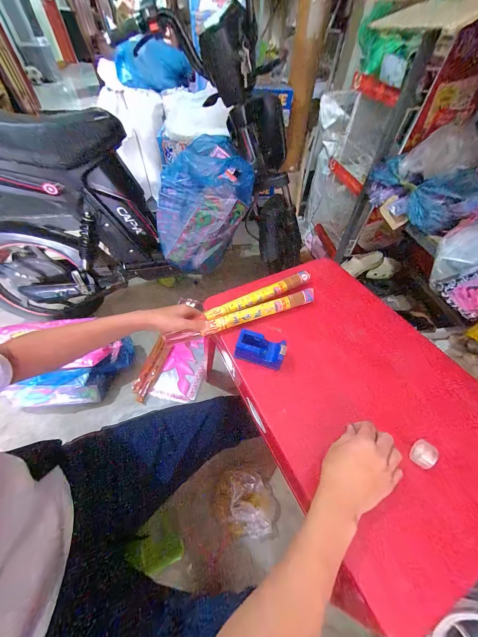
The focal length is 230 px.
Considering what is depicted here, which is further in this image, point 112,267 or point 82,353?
point 112,267

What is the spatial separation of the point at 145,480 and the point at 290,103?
1.860 meters

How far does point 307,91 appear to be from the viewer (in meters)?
1.633

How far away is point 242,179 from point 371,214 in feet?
2.214

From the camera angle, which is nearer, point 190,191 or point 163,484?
point 163,484

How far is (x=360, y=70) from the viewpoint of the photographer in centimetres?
96.2

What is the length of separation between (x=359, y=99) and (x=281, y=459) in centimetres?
147.7

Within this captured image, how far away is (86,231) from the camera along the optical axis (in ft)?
2.804

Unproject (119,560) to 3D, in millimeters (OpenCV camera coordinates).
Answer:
(-222, 448, 421)

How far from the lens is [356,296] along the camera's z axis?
628 millimetres

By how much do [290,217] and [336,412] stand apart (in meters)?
0.905

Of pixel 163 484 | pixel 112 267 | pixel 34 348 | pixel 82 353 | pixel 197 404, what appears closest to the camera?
pixel 34 348

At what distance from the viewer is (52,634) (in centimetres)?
33.9

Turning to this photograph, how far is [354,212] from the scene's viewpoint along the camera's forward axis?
46.25 inches

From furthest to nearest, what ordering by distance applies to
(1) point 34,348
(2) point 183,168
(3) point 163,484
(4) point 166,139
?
(4) point 166,139 → (2) point 183,168 → (3) point 163,484 → (1) point 34,348

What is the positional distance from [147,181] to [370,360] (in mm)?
1607

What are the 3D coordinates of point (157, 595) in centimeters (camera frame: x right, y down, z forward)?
(-13.9, 47.1, 38.7)

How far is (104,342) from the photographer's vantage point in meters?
0.459

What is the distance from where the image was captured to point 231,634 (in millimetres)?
232

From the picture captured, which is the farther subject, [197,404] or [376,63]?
[376,63]

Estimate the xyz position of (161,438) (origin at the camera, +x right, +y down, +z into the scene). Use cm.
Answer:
(-19.7, 30.7, 58.0)

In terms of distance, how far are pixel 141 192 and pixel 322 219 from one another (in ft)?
3.453

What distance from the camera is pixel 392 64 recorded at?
811mm
